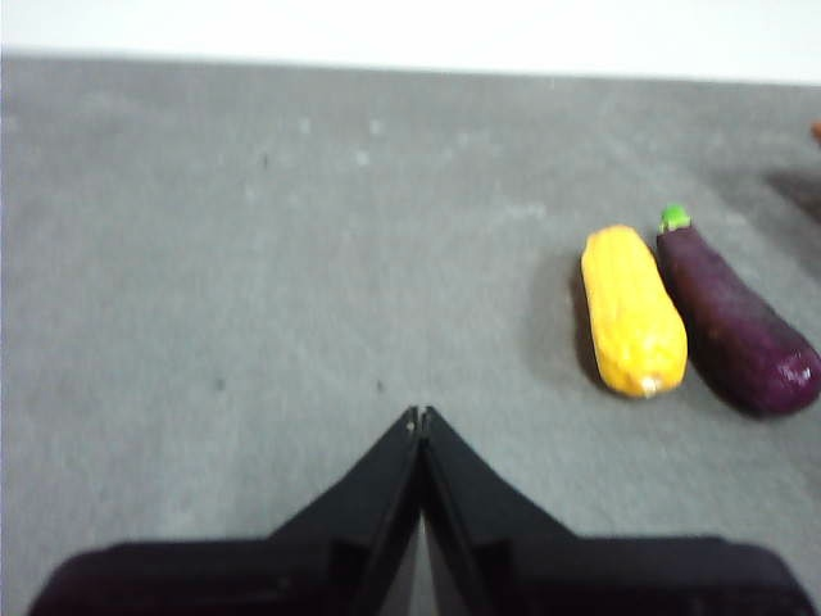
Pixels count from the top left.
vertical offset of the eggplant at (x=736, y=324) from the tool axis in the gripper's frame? 3.3 cm down.
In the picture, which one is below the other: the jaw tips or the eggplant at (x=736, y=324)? The jaw tips.
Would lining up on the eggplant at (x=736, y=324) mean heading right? Yes.
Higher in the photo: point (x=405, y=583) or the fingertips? The fingertips.
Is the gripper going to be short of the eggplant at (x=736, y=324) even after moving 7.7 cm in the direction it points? Yes.
